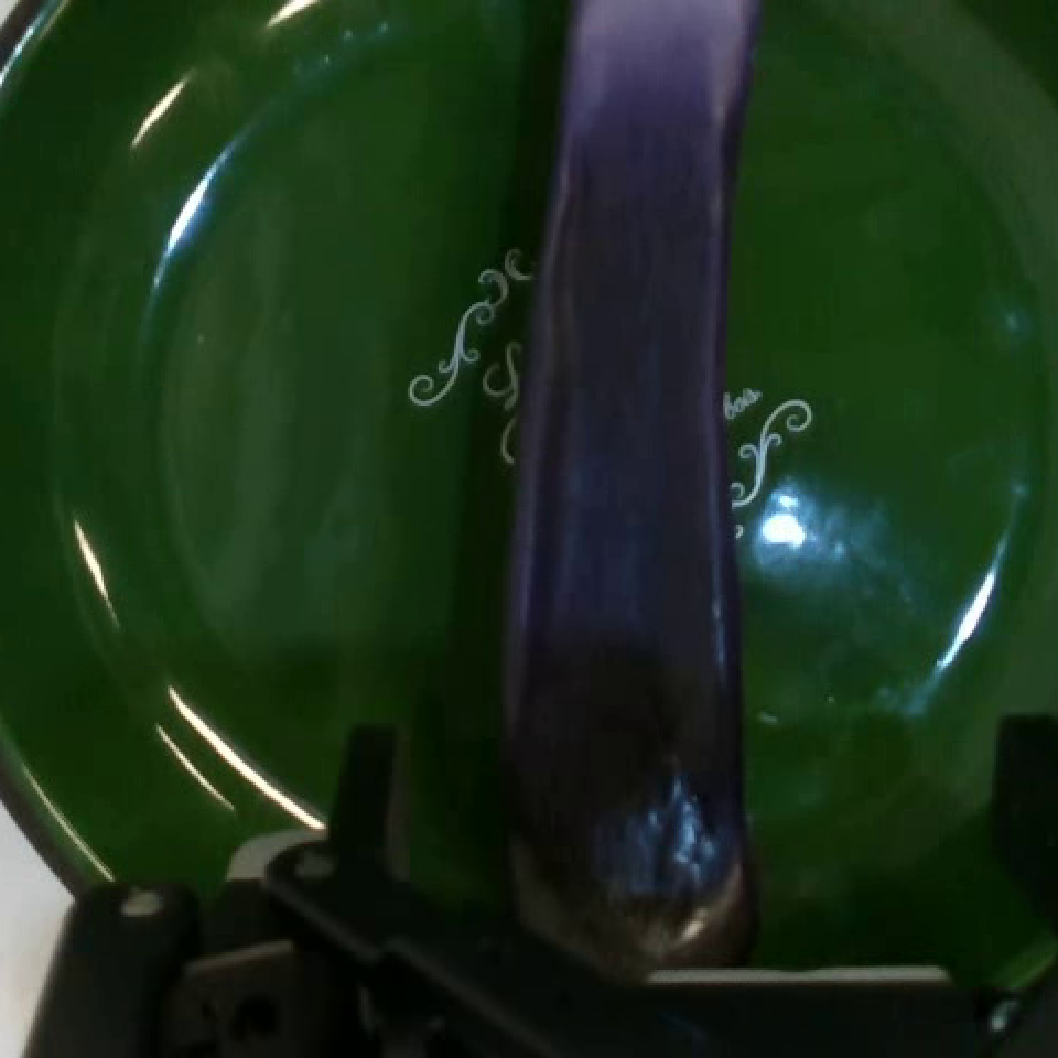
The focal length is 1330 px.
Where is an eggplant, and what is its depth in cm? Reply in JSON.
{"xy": [624, 726], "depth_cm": 19.6}
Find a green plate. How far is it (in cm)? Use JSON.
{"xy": [212, 358], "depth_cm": 24.0}
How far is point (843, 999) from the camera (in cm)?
10.6
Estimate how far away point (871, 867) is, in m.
0.22
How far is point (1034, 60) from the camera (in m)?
0.22
